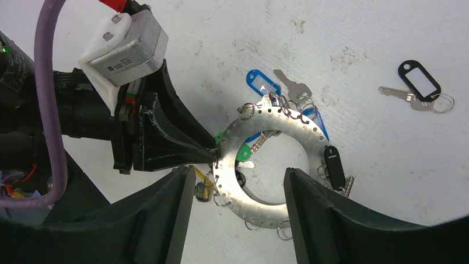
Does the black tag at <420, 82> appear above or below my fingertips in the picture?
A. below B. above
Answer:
B.
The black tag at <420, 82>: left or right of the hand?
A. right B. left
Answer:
A.
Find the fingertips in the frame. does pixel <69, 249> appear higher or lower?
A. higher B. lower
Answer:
B.
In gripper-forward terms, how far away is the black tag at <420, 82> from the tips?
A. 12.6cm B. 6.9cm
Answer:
A.
